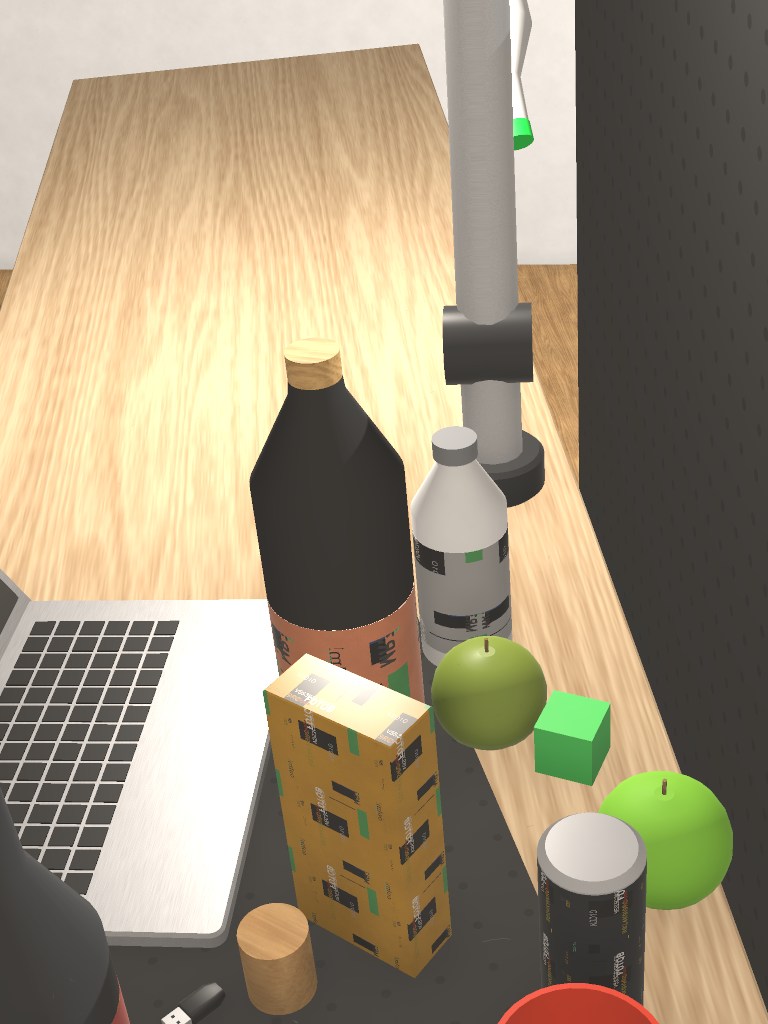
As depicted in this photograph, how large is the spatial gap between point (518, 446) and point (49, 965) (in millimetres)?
701

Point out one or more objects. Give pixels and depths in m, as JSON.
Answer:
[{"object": "bottle", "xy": [335, 530], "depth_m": 0.798}, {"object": "can", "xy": [592, 903], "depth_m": 0.696}]

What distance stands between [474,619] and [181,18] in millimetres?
2916

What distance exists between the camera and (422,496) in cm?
98.3

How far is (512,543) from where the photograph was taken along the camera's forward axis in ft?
3.829

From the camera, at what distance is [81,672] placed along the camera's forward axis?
1.050 m

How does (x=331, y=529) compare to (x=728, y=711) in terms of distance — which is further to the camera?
(x=728, y=711)

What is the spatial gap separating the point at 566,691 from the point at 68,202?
3.720 feet

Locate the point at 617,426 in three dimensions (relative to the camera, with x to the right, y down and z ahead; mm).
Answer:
(377, -138, 2372)

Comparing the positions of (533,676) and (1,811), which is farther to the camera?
(533,676)

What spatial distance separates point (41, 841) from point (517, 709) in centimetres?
30.8

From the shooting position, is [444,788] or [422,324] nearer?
[444,788]

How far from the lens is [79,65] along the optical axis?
3681mm

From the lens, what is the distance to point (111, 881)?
88.2 centimetres

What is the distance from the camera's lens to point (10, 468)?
132.9cm

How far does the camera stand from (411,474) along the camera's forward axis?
1.265 metres

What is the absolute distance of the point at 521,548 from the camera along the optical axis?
116.0cm

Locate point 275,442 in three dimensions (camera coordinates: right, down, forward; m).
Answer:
(-0.059, -0.038, 0.803)
